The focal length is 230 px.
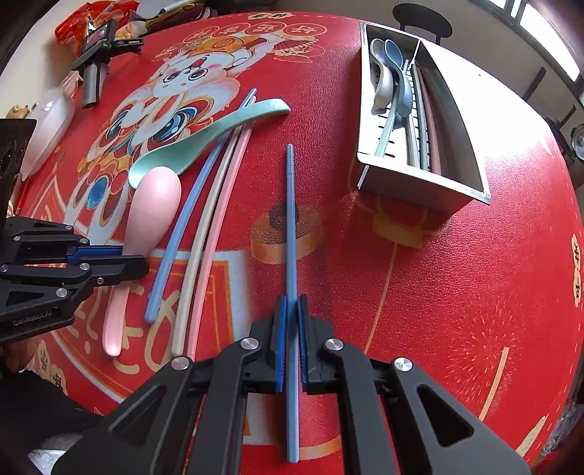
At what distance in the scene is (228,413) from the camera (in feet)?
0.16

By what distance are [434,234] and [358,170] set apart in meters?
0.07

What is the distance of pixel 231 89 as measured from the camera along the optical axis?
196mm

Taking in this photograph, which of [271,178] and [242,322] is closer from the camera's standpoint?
[242,322]

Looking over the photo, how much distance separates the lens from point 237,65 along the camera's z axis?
0.702 feet

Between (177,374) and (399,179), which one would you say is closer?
(177,374)

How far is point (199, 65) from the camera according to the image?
0.23 metres

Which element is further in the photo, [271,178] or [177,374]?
[271,178]

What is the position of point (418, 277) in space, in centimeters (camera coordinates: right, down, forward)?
(8.5, 2.3, 13.1)

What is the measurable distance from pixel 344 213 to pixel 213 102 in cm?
17.7

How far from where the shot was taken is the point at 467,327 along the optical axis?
117 mm

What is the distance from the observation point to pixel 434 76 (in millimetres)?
160

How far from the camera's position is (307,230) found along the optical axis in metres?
0.14

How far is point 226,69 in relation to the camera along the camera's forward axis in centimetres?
21.3

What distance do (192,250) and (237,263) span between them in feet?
0.10

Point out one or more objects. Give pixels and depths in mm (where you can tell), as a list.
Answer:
- chair (423, 18)
- blue chopstick (291, 219): 146 mm
- white plastic container (47, 127)
- steel utensil tray (419, 182): 117 mm
- red tablecloth (438, 292): 127 mm

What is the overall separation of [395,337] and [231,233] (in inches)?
4.98

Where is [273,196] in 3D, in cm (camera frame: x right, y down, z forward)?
(-1.1, -3.3, 15.3)
